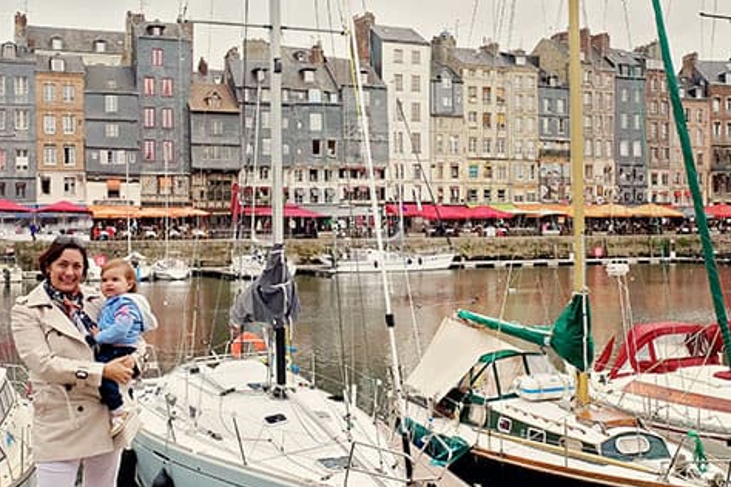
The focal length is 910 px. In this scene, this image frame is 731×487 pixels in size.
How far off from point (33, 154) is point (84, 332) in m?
70.6

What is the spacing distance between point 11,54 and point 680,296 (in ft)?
170

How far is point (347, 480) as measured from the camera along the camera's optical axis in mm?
9011

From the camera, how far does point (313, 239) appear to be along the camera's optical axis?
71120 mm

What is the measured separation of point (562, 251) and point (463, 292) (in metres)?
27.3

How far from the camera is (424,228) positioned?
258 ft

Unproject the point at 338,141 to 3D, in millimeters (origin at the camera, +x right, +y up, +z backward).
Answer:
(-2286, 8645, -76899)

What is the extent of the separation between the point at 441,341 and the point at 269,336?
258 centimetres

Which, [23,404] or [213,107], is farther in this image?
[213,107]

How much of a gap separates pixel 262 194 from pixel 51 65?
19451 mm

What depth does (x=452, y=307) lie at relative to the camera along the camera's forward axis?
41991 mm

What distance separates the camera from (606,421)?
41.0ft

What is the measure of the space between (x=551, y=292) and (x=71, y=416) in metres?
48.6

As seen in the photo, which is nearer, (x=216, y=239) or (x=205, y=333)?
(x=205, y=333)

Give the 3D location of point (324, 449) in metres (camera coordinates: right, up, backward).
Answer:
(-0.45, -2.28, -10.15)

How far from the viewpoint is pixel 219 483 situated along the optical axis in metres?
10.2

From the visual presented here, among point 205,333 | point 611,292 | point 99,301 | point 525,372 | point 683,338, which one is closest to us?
point 99,301

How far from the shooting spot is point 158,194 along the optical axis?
73766 millimetres

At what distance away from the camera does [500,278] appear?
59.0 m

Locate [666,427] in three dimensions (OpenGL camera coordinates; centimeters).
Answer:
(436, -267, -1335)

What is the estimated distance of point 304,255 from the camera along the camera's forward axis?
215 feet

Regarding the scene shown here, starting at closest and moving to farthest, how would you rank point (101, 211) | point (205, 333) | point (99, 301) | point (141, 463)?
point (99, 301), point (141, 463), point (205, 333), point (101, 211)

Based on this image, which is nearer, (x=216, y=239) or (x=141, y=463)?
(x=141, y=463)
